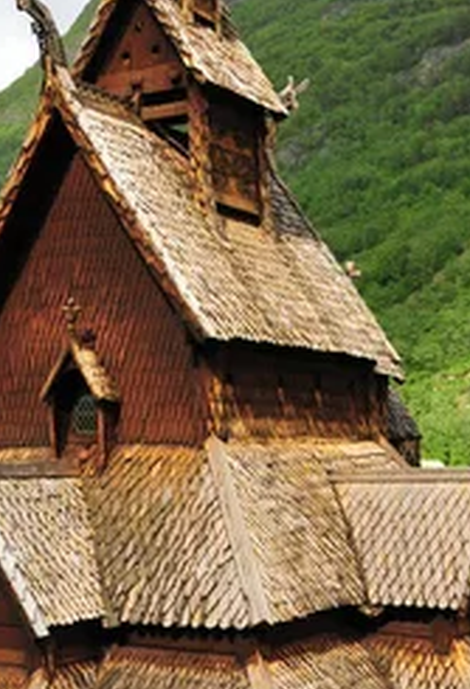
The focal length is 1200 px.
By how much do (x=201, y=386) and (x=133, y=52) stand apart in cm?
764

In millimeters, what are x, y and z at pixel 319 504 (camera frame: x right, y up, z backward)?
(1472, -2816, -21172)

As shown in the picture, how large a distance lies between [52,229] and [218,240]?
3027mm

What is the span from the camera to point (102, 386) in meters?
20.0

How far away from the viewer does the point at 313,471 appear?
71.9ft

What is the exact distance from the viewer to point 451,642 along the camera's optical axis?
20365mm

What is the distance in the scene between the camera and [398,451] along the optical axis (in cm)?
2826

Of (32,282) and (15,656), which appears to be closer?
(15,656)

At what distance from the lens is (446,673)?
2014 cm

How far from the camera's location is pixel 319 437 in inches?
912

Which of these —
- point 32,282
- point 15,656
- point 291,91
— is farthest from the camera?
point 291,91

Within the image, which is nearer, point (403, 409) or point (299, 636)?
point (299, 636)

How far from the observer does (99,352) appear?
2045cm

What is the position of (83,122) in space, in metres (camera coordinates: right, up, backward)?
(-2.56, 3.73, -20.18)

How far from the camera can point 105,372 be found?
20331 millimetres

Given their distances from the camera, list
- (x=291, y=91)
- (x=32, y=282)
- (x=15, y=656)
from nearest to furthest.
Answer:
(x=15, y=656)
(x=32, y=282)
(x=291, y=91)

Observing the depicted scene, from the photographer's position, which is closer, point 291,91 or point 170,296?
point 170,296

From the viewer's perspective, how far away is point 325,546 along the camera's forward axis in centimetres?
2023

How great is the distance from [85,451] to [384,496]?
549 cm

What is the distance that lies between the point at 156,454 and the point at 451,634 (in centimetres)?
584

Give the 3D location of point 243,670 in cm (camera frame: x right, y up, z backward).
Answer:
(12, -473, -1735)

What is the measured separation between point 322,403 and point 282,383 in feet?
6.01

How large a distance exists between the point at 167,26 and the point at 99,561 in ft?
32.7
